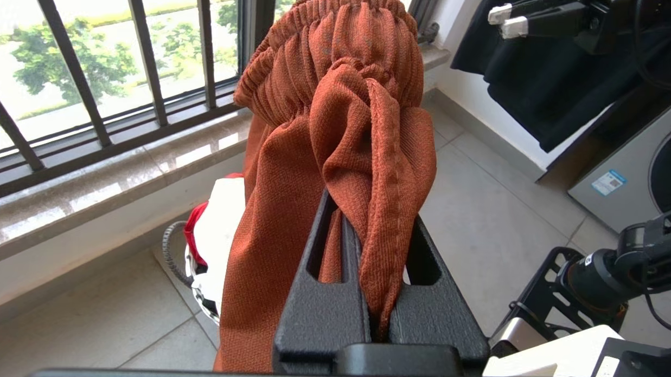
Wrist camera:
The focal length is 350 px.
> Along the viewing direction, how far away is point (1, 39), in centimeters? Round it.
58 centimeters.
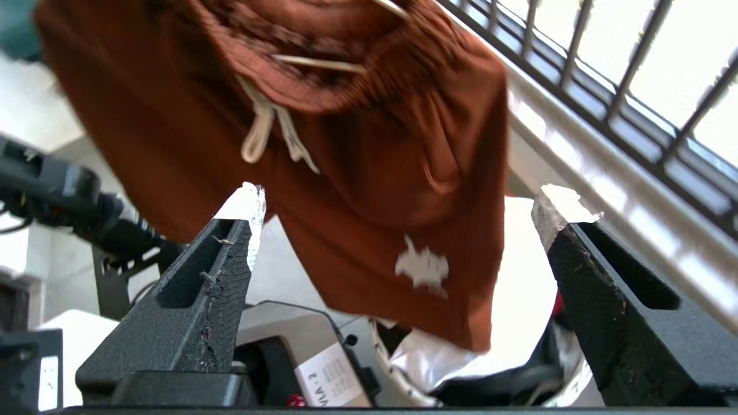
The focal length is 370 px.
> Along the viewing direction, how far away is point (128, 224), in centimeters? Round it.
60 centimeters.
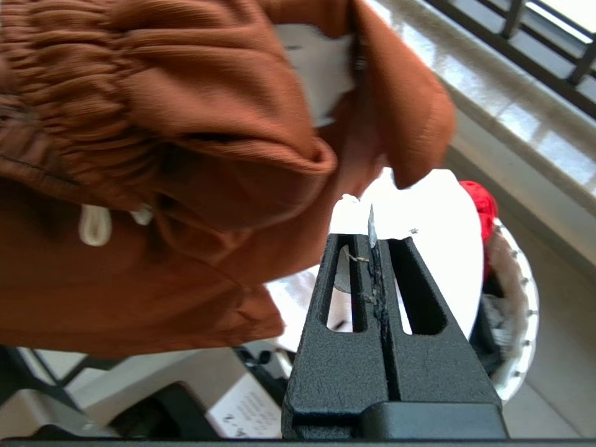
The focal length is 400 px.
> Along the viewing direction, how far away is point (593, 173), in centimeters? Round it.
55 centimeters.
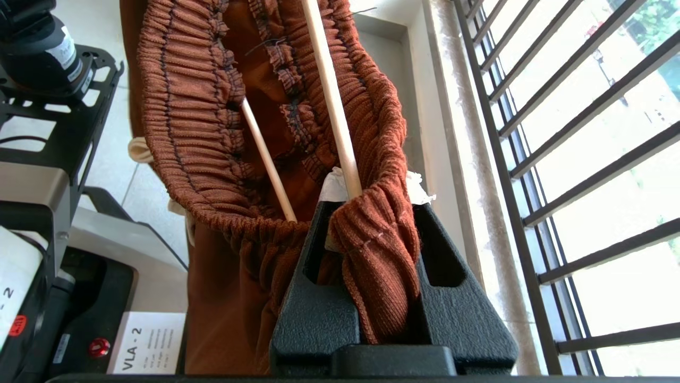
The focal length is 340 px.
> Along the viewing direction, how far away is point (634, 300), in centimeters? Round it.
56 centimeters.
